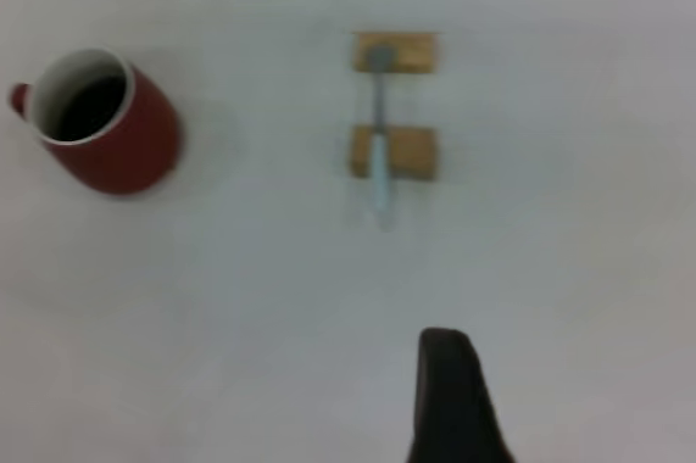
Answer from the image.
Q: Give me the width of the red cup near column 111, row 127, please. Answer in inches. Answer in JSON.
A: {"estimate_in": 4.4}
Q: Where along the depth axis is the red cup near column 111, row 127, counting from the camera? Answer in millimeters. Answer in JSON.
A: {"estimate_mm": 495}
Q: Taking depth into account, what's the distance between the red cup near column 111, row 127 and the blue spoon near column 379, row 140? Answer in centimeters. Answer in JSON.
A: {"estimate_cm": 18.3}
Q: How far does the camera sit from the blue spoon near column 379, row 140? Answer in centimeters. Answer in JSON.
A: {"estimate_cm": 51.9}
